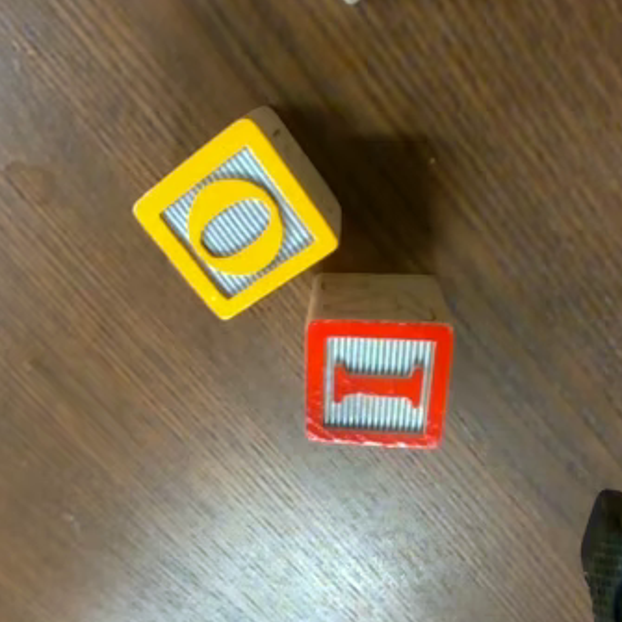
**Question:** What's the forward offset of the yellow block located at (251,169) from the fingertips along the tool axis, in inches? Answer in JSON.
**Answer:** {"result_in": 1.8}

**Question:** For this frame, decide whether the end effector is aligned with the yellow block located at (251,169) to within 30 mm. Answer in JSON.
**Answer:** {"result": false}

